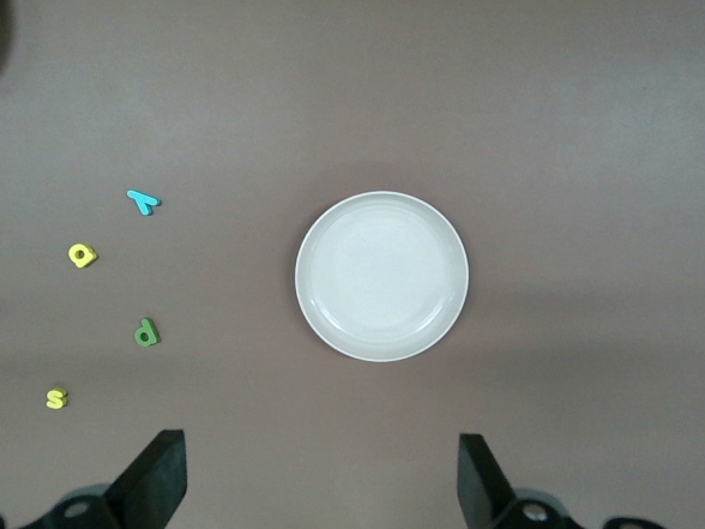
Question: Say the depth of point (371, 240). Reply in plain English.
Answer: In camera coordinates, point (371, 240) has a depth of 54.3 cm.

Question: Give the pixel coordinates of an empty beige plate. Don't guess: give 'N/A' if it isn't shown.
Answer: (381, 276)

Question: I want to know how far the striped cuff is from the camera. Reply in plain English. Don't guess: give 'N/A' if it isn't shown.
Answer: N/A

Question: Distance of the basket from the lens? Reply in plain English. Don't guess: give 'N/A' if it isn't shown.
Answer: N/A

